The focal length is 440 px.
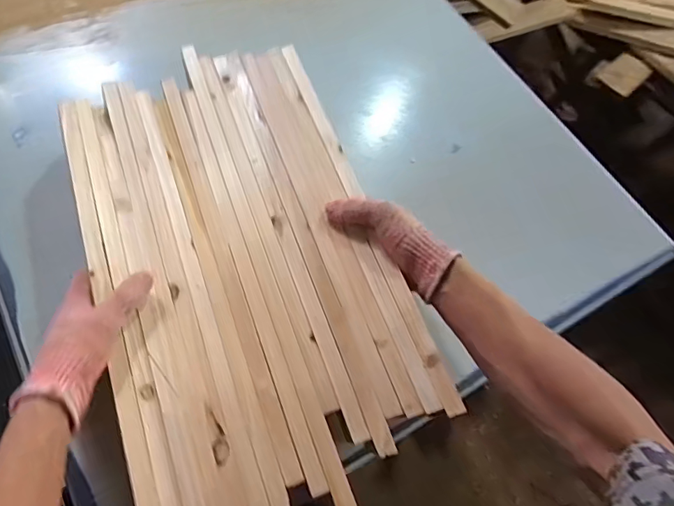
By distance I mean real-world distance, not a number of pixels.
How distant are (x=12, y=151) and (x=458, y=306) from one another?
1.948 ft

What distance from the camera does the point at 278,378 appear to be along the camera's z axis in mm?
444

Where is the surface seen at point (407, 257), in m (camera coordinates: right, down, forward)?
(0.071, 0.004, 0.489)

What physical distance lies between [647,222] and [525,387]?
17.52 inches

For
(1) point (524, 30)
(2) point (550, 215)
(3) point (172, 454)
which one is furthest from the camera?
(1) point (524, 30)

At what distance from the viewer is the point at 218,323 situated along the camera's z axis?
449mm

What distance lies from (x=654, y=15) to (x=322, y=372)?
53.48 inches

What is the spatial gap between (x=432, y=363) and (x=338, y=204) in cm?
18.9

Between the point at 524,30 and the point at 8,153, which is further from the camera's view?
the point at 524,30

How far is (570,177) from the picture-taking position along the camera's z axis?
818mm

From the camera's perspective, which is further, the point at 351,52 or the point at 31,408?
the point at 351,52

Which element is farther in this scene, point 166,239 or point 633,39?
point 633,39

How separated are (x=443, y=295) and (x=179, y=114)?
0.377 meters

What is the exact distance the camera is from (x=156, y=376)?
409 millimetres

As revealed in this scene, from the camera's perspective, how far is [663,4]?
4.183 ft

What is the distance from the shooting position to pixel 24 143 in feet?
1.801

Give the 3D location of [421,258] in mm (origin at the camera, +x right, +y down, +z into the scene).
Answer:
(83, 5, 483)

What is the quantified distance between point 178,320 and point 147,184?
0.166 m

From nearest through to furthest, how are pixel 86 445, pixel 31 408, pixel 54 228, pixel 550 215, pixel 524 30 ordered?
pixel 31 408, pixel 86 445, pixel 54 228, pixel 550 215, pixel 524 30

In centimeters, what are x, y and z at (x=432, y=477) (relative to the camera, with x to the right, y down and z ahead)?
(26.2, 64.1, 136.2)

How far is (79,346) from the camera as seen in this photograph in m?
0.365

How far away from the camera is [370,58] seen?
0.966 metres

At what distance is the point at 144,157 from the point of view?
497mm
